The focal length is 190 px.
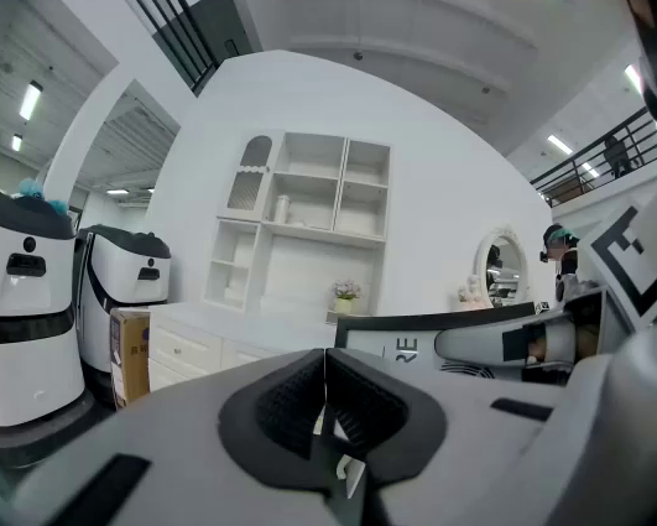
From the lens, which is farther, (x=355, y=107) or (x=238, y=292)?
(x=355, y=107)

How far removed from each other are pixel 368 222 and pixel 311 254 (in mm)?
430

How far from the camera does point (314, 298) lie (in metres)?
1.17

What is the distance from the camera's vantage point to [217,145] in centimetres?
134.5

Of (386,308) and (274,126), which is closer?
(386,308)

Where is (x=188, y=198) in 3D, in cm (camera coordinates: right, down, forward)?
(-117.3, -54.1, 129.8)

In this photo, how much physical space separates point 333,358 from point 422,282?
1.24 meters

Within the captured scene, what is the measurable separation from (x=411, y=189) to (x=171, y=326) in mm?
1584

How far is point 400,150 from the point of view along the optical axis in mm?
1280

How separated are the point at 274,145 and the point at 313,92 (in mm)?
965

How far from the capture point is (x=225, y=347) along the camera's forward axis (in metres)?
0.56

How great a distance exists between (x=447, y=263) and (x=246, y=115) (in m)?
2.09

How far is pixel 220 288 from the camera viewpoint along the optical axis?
3.603ft

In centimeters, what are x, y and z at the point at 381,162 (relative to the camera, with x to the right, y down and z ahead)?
(36.8, -68.7, 116.7)

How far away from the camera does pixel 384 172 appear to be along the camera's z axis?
1.09 metres

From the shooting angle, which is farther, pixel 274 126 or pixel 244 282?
pixel 274 126

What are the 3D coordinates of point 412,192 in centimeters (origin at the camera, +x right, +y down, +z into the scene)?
(60.9, -50.7, 123.9)

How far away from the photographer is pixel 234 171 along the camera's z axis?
99.8 centimetres

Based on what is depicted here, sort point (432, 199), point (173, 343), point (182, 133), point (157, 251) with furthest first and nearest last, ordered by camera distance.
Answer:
point (182, 133) > point (432, 199) > point (157, 251) > point (173, 343)

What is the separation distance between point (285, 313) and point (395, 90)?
2188 millimetres

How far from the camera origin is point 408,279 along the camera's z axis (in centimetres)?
117.4

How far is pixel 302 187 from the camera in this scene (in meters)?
1.14

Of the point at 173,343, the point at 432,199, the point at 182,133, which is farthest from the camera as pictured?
the point at 182,133
